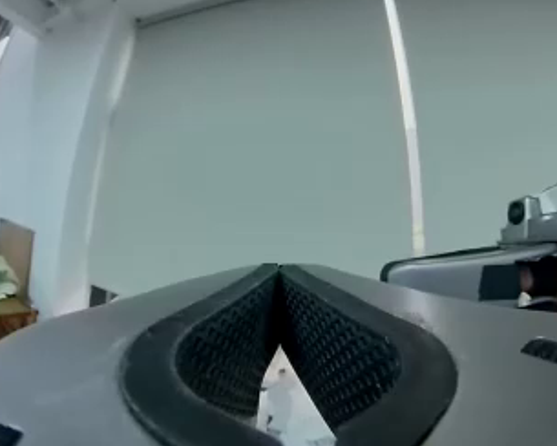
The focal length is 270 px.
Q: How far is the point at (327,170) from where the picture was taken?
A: 1.10 m
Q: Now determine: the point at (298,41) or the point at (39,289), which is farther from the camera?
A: the point at (39,289)
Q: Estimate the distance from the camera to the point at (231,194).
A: 1.23 m
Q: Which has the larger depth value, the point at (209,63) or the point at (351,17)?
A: the point at (209,63)
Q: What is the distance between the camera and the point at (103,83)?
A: 1.37 m
